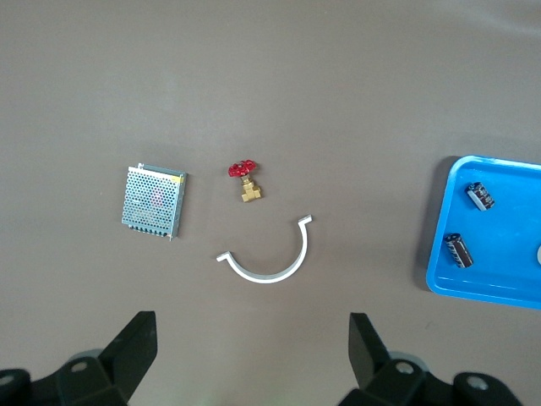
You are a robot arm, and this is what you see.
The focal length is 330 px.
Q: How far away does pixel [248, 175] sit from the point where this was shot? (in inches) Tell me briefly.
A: Pixel [248, 175] is at a depth of 24.8 in.
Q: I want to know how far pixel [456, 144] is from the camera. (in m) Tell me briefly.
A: The distance between the lens and pixel [456, 144] is 0.601 m.
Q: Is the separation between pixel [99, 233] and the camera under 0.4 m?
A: No
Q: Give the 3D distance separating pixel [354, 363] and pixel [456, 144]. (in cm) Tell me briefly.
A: The actual distance between pixel [354, 363] and pixel [456, 144] is close to 58.1 cm.
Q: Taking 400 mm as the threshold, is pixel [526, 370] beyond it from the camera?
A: Yes
